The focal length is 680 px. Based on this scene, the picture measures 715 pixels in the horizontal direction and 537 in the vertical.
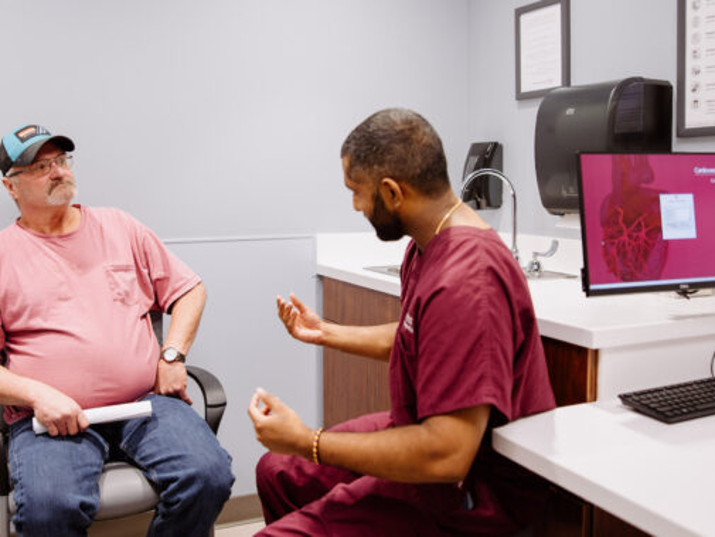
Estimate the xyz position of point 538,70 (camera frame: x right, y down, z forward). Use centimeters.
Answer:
(69, -76, 265)

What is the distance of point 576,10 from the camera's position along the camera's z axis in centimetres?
249

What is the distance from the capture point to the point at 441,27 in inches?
117

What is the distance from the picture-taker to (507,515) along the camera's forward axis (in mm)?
1227

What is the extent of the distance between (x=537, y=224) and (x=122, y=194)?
5.15ft

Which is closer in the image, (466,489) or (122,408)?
(466,489)

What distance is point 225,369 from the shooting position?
8.46 feet

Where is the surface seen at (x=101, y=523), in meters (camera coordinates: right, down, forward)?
(-0.67, 0.66, 1.76)

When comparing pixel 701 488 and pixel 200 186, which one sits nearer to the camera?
pixel 701 488

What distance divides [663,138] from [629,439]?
127cm

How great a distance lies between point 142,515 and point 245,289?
0.95 metres

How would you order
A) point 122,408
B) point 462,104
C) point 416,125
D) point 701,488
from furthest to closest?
point 462,104 > point 122,408 > point 416,125 > point 701,488

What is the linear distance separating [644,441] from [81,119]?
2.01m

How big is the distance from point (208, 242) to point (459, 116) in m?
1.27

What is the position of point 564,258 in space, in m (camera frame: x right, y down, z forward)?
(0.73, -0.03, 2.43)

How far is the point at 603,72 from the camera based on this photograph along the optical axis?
239 centimetres

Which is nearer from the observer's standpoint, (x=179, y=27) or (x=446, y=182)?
(x=446, y=182)

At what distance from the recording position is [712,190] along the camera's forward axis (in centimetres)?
161

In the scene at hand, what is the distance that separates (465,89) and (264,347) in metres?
1.44

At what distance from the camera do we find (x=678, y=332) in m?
1.56

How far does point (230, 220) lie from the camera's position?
258 centimetres

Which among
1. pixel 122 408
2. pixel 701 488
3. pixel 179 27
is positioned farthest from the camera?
pixel 179 27

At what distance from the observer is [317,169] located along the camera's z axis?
2.73 metres
